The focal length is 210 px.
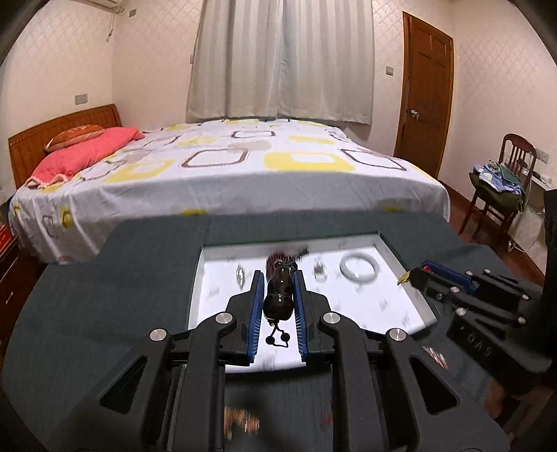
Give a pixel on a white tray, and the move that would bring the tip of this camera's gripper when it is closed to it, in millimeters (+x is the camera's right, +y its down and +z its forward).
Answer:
(197,278), offset (-118, 43, 158)

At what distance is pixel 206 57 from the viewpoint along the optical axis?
129.3cm

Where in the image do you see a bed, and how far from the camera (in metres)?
(244, 174), 0.525 metres

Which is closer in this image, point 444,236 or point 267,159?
point 444,236

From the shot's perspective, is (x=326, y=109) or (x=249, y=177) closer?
(x=249, y=177)

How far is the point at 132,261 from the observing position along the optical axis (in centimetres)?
33.9

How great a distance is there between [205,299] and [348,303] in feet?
0.676

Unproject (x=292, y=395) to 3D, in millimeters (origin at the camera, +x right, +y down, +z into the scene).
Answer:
(14, 183, 176)

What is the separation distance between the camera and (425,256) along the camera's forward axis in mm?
358

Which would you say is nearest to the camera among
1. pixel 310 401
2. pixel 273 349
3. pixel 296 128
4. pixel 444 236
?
pixel 310 401

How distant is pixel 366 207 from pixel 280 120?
52.96 inches

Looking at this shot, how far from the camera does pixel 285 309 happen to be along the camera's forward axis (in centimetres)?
10.5

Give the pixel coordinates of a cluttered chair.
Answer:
[501,195]

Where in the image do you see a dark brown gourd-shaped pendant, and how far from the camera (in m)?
[277, 296], 0.109 m

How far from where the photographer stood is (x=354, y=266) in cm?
34.3

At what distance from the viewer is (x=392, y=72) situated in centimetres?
147.3

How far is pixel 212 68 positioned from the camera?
1.366m

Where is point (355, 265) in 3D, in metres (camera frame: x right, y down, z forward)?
(0.131, 0.070, 0.345)

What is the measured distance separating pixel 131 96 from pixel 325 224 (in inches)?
84.28

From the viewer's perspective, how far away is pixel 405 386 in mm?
39

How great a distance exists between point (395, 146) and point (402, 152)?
10.1 cm
